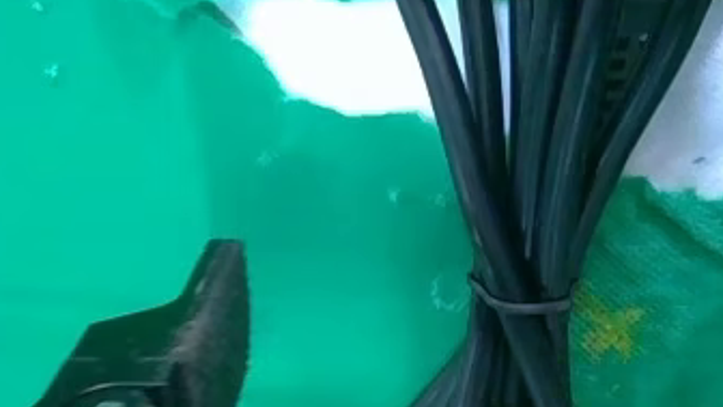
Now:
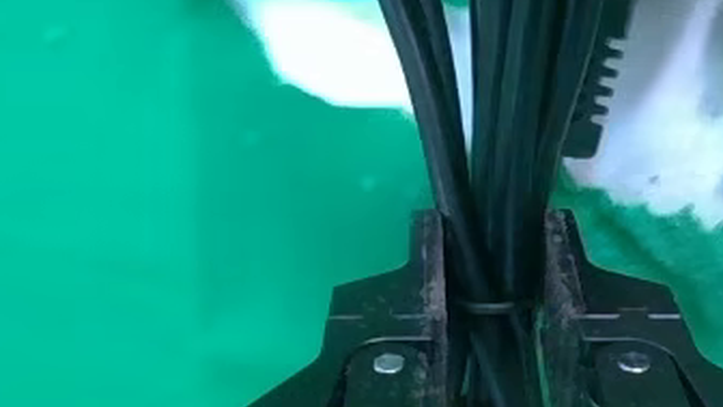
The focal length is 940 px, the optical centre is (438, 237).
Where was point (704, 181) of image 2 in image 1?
out of view
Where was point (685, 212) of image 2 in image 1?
out of view
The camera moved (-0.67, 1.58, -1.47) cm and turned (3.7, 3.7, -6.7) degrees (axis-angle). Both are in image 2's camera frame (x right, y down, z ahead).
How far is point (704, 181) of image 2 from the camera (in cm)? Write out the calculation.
In image 1: out of view, so can't triangulate
Depth ≈ 20.3 cm
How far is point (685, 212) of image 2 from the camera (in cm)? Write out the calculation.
In image 1: out of view, so can't triangulate
Depth ≈ 20.5 cm
